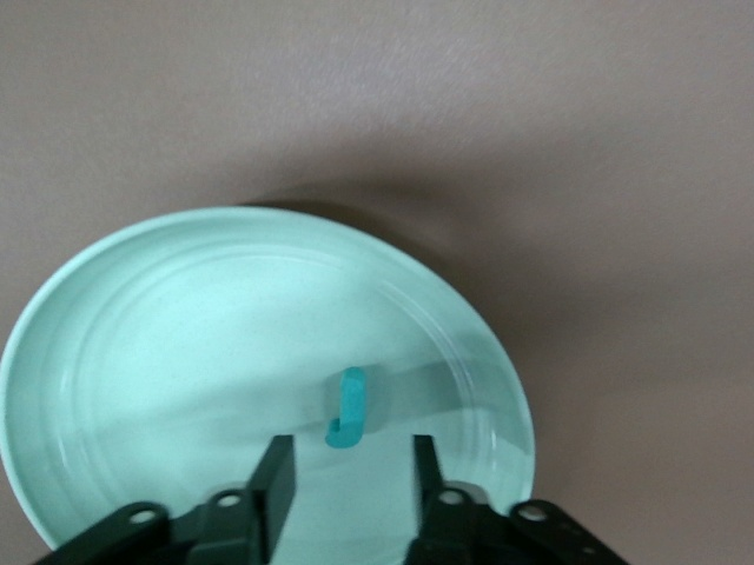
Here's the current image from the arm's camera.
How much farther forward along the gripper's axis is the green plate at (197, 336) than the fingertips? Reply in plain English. Only counting the approach direction, the green plate at (197, 336) is forward of the fingertip plane by 1.4 centimetres.
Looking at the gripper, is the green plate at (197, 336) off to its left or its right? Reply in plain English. The side of the gripper that the green plate at (197, 336) is on is the left.
